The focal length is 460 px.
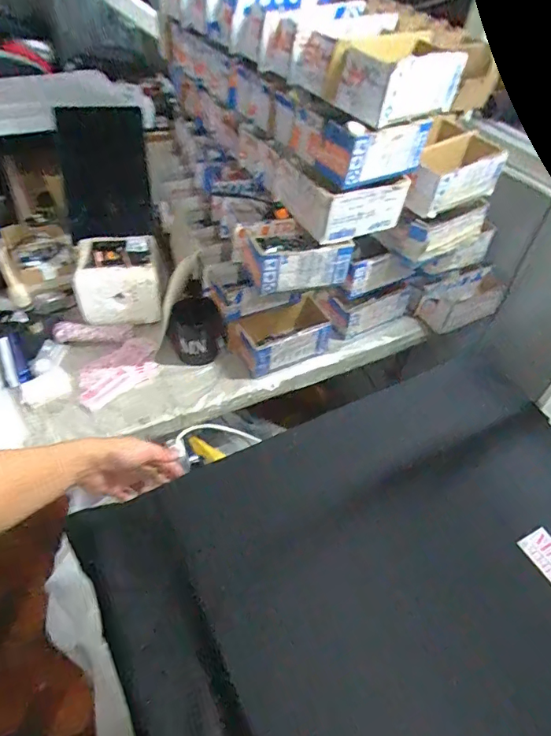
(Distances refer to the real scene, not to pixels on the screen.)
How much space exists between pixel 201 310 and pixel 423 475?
0.466 m

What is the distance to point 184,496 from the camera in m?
0.537

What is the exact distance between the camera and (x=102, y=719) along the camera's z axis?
0.690m

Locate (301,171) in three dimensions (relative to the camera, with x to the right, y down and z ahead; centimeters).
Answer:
(4.1, -30.5, 71.8)

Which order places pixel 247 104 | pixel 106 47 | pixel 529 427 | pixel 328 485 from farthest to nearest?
pixel 106 47 > pixel 247 104 > pixel 529 427 > pixel 328 485

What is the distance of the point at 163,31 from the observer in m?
0.866

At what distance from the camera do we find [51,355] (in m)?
0.830

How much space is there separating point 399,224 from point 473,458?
16.27 inches

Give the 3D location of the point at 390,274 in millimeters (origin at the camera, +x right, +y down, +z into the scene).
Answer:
(220, -178, 882)

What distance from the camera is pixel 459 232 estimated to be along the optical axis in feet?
2.608

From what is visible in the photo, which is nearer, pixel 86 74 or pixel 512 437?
pixel 512 437

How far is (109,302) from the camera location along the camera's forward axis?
873 mm

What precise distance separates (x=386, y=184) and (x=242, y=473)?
47.2 cm

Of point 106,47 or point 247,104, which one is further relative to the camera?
point 106,47

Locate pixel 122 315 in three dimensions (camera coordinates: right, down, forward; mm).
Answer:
(-296, -101, 895)

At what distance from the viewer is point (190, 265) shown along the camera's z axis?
2.556 feet

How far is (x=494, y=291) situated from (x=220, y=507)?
0.703 metres

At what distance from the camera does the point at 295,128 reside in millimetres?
682

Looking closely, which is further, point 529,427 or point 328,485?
point 529,427

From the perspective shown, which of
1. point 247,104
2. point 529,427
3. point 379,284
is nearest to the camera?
point 529,427

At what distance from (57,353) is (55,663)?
49.9 cm

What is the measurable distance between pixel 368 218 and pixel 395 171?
0.076 meters

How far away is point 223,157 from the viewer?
886mm
